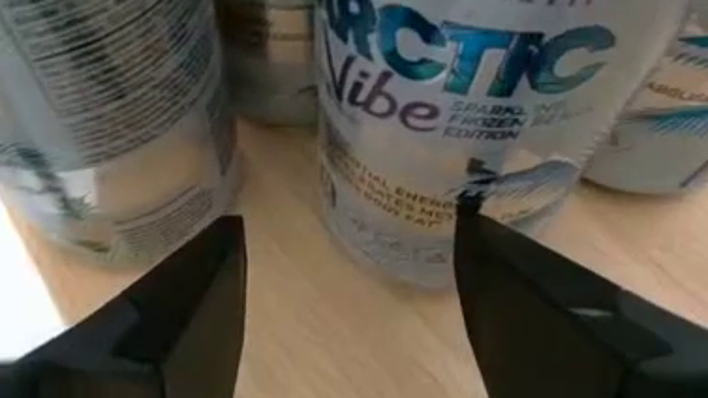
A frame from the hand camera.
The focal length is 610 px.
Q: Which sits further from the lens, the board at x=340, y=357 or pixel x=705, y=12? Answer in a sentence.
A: In terms of distance to the camera, between pixel x=705, y=12 and the board at x=340, y=357 the larger belongs to the board at x=340, y=357.
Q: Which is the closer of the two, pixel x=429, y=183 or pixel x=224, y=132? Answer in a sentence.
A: Checking pixel x=429, y=183 against pixel x=224, y=132, the one with less depth is pixel x=429, y=183.
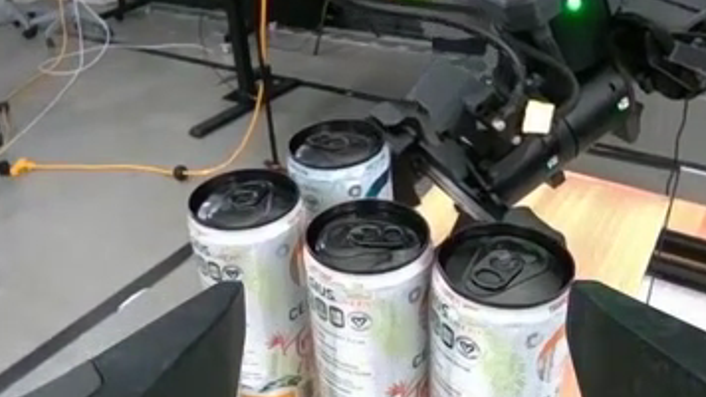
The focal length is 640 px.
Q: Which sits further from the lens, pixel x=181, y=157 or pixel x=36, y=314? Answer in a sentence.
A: In terms of distance to the camera, between pixel x=36, y=314 and pixel x=181, y=157 the larger belongs to pixel x=181, y=157.
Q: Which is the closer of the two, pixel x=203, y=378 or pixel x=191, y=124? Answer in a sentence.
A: Checking pixel x=203, y=378 against pixel x=191, y=124, the one with less depth is pixel x=203, y=378.
